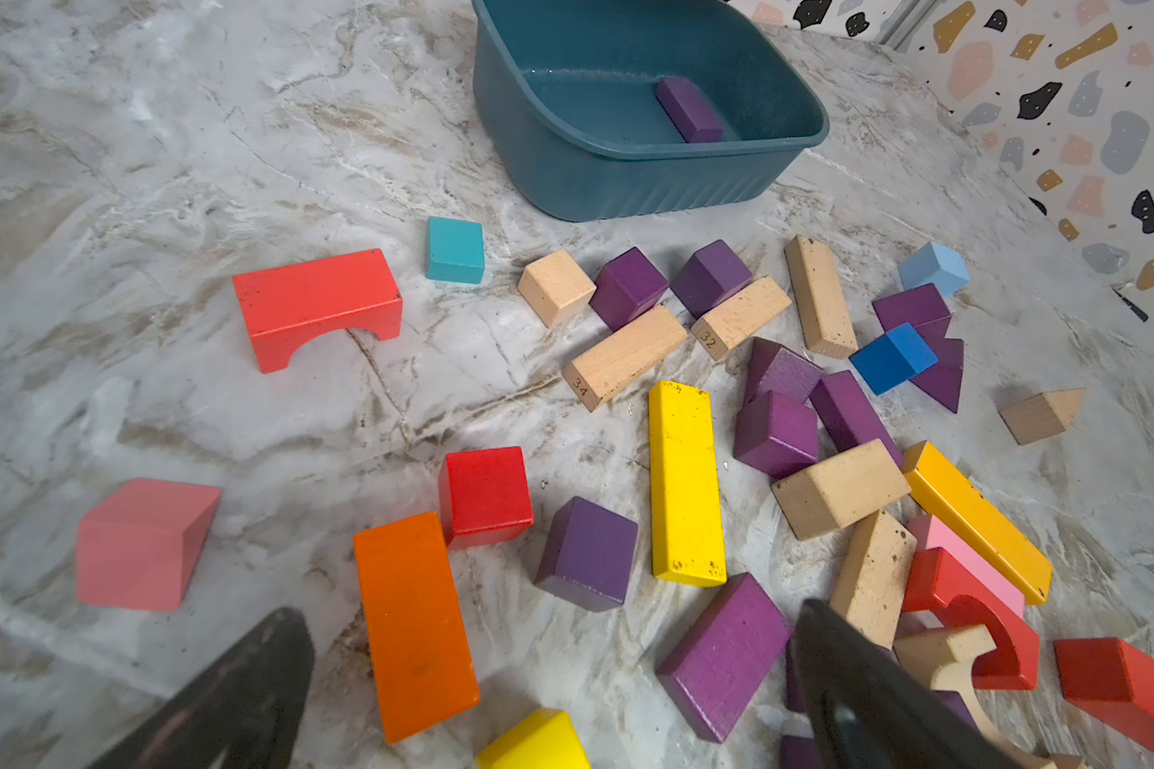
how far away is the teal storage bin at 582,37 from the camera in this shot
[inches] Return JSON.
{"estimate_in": 14.2}
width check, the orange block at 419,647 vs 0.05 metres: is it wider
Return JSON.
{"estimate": false}
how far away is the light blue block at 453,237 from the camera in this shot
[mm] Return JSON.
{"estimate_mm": 248}
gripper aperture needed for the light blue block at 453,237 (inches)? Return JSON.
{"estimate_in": 1.1}
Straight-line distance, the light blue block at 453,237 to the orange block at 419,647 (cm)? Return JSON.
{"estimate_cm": 17.1}
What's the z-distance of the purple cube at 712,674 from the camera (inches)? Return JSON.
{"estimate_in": 7.5}
